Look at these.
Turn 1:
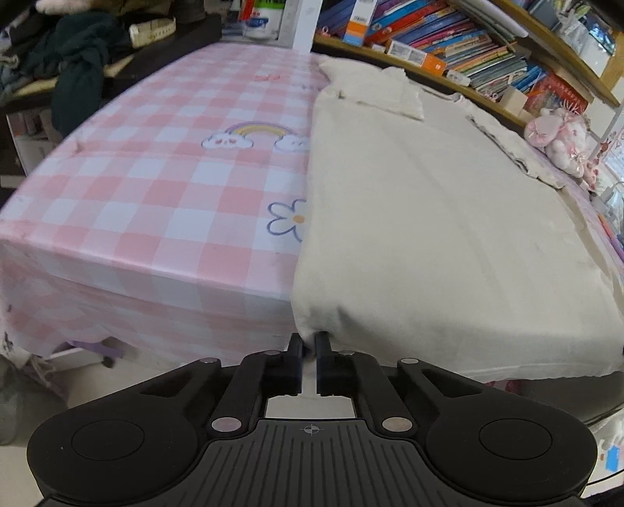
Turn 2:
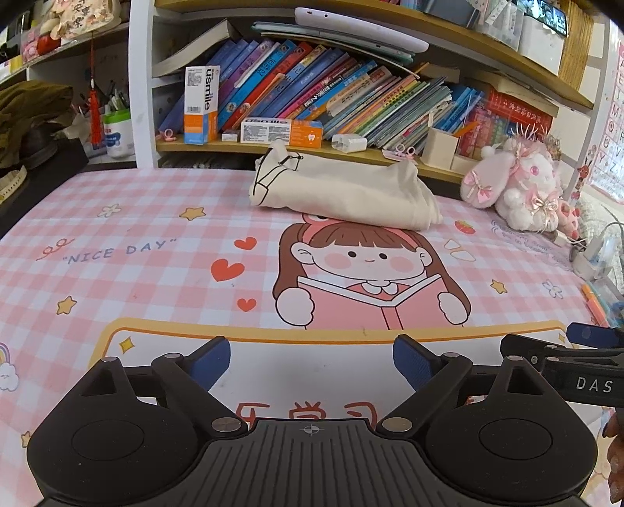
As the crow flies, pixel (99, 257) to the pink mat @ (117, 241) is 3.2 cm.
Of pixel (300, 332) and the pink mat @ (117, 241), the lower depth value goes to pixel (300, 332).
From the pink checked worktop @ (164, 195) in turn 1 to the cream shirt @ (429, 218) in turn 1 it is 19.9 cm.
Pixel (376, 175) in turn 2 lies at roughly 43.0 cm from the camera.
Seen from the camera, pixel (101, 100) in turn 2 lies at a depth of 50.8 cm.
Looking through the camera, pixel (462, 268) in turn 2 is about 32.9 cm away.
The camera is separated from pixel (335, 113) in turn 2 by 50.6 cm.
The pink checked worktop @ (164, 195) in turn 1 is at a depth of 17.6 cm.
